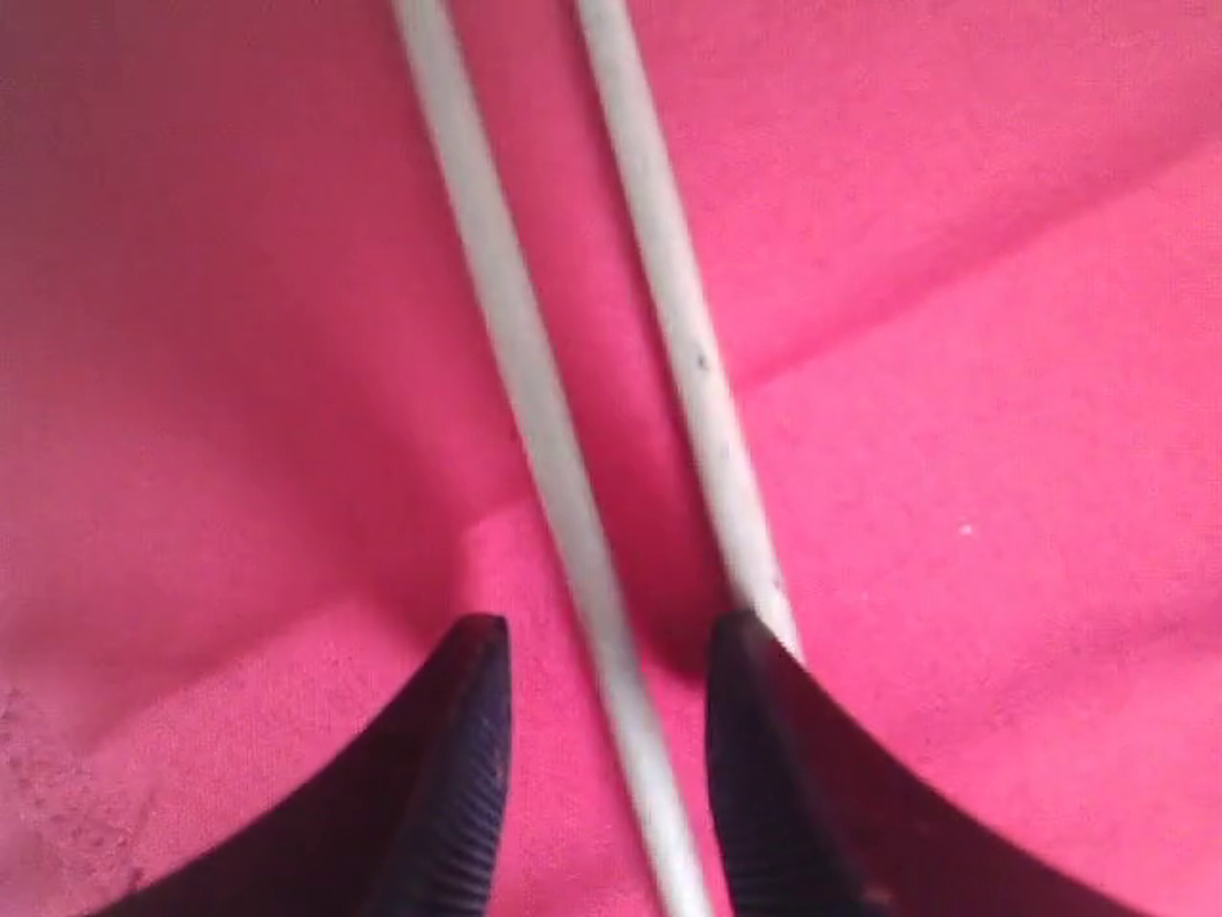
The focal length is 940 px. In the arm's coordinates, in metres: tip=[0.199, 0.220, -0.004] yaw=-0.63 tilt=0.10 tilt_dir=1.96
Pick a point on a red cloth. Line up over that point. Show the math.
Red cloth: pixel (951, 201)
Where the gripper would land: (606, 654)
Error right in the picture ≈ 0.038 m
Error up in the picture ≈ 0.060 m
Picture right, in the arm's axes = (cos(yaw), sin(yaw)) = (cos(-0.63), sin(-0.63)) = (0.808, -0.589)
Picture up, in the arm's axes = (-sin(yaw), cos(yaw)) = (0.589, 0.808)
Move = error right × picture right + error up × picture up = 0.038 × (0.808, -0.589) + 0.060 × (0.589, 0.808) = (0.066, 0.026) m
New position = tip + move = (0.199, 0.220) + (0.066, 0.026) = (0.265, 0.246) m
Length of the move = √(0.066² + 0.026²) = 0.071 m
Lined up before the move (within 0.02 m)? 0.071 ≥ 0.02, so no
